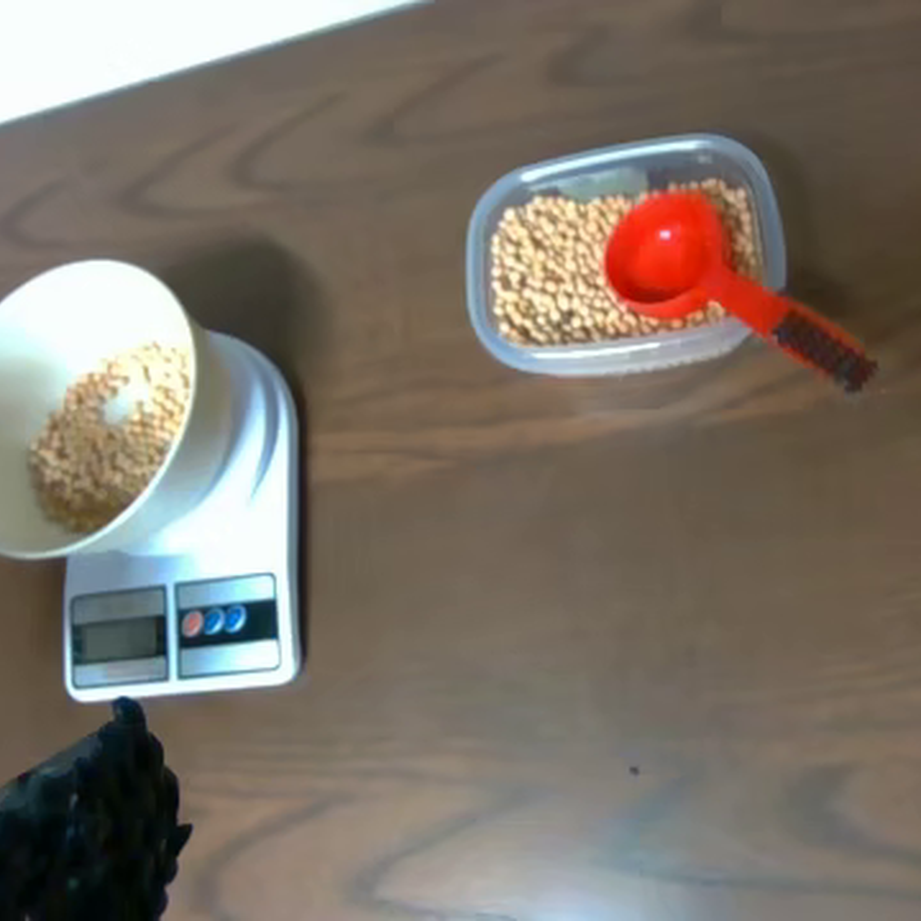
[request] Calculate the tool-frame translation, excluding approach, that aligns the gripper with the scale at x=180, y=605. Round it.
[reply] Move the gripper 22 centimeters left and 21 centimeters down.
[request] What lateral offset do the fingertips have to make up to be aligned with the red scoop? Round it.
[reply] It's 6 centimeters right.
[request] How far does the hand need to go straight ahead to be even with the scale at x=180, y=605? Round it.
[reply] 33 centimeters forward.
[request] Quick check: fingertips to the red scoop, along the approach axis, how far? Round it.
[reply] About 36 centimeters, forward only.
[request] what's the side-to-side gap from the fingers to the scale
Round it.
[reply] 22 centimeters left, roughly.
